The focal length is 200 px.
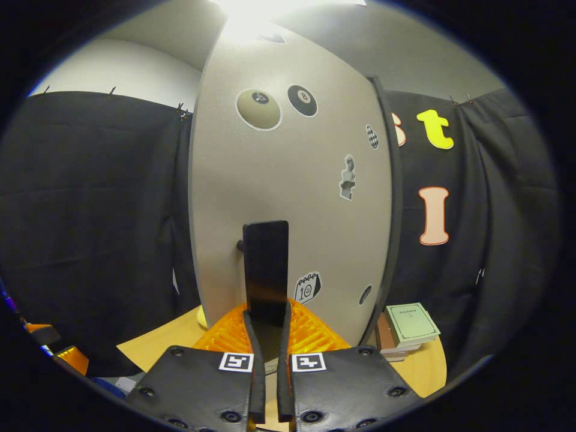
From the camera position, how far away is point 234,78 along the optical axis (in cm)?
12.3

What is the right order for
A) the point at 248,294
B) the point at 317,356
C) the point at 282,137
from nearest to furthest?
the point at 317,356
the point at 248,294
the point at 282,137

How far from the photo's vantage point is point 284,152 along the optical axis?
162 millimetres

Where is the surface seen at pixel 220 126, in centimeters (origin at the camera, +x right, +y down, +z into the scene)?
(-4.8, -7.6, 12.1)

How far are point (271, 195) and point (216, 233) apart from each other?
0.06 metres

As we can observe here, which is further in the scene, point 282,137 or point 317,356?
point 282,137

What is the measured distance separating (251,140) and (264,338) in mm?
171

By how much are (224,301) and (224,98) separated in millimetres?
180

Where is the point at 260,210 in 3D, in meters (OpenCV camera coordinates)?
(-0.021, -0.005, 0.146)

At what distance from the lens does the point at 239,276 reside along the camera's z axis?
0.439 ft

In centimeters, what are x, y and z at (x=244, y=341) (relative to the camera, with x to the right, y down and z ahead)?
(-2.3, 8.1, 8.6)

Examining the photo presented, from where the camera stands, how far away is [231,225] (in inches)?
5.11

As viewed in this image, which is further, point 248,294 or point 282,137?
point 282,137

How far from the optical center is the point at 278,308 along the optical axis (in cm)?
12.1

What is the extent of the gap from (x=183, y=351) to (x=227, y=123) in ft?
0.55

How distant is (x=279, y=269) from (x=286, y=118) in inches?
5.98

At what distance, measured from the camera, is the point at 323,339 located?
3.52 inches

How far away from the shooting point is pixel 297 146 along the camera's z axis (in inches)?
6.84

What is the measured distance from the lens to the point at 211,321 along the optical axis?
0.372 feet

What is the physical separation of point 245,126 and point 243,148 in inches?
0.87

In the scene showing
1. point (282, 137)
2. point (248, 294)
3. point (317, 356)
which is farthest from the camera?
point (282, 137)

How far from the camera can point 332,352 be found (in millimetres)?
69

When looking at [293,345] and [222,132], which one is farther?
[222,132]
